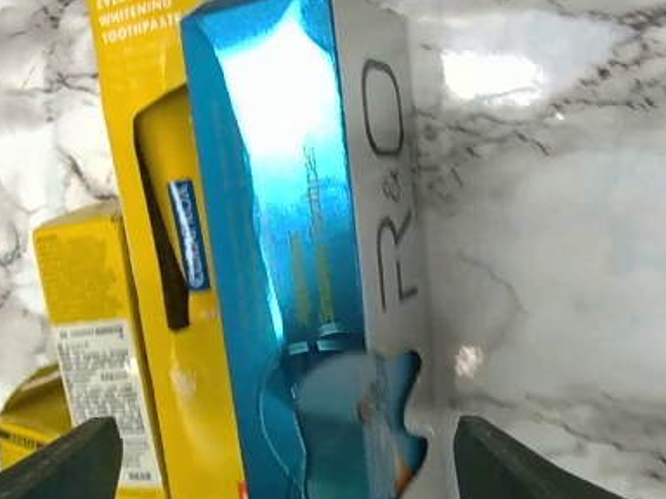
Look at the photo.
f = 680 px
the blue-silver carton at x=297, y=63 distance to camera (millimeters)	149
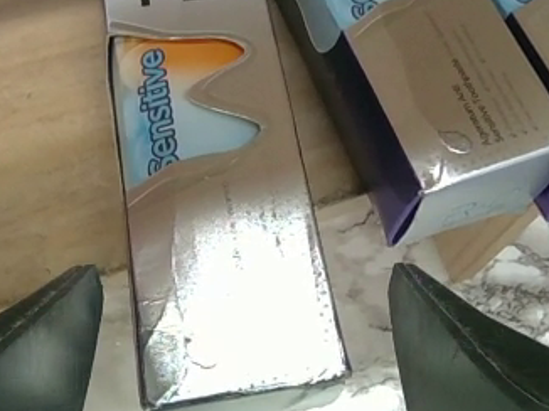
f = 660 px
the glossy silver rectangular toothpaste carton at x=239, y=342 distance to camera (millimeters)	153
